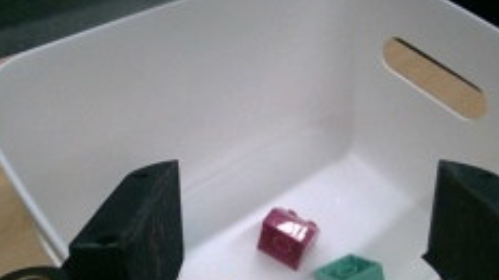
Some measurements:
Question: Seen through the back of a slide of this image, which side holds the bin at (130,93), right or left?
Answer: right

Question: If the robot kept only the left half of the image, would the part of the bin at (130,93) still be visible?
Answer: yes

